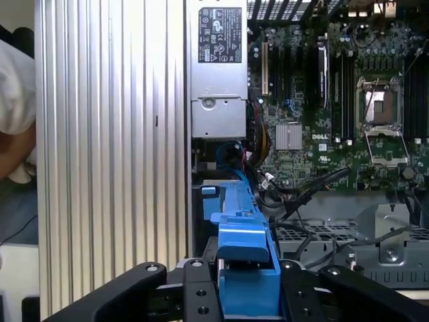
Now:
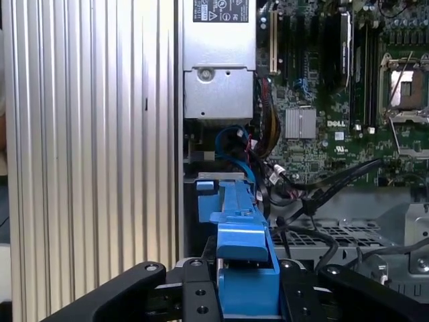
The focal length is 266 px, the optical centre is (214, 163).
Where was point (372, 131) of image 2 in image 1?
[350, 143]
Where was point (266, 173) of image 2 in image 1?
[259, 179]
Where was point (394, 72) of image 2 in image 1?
[368, 92]
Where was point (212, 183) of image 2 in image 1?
[214, 188]
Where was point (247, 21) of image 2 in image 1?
[240, 61]
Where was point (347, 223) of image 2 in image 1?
[331, 223]
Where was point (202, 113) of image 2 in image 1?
[206, 133]
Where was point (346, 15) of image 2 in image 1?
[323, 50]
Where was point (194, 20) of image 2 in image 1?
[199, 61]
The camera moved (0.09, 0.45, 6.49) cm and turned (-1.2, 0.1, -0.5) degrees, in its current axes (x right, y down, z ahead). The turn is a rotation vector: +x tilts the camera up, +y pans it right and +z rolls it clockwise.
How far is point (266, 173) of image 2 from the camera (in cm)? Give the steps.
Match in image 1: (259, 179)
Lens distortion: small
Corrected for the turn = (259, 179) rotated by (1.2, -0.1, 0.5) degrees = (258, 174)
Disparity in x = 258 - 266 = -8 px, too small to triangulate
Depth ≈ 31.5 cm
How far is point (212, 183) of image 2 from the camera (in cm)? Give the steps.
Match in image 1: (214, 188)
Lens distortion: small
Corrected for the turn = (214, 188) rotated by (1.2, -0.1, 0.5) degrees = (213, 182)
Disparity in x = 213 - 212 = 1 px, too small to triangulate
Depth ≈ 25.2 cm
